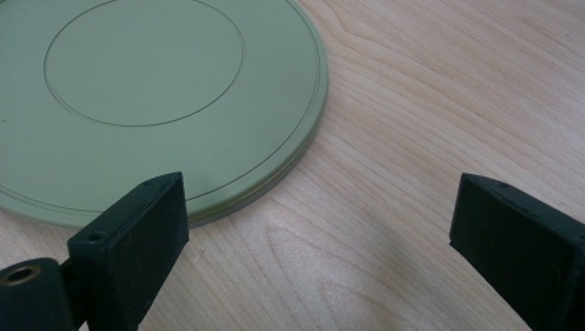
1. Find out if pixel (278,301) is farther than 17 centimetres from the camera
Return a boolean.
false
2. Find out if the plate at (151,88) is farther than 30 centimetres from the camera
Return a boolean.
false
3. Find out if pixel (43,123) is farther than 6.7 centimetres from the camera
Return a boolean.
true
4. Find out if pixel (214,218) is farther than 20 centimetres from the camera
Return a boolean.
false
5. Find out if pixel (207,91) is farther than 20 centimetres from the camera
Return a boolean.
false
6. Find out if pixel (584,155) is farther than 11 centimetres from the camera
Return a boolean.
true
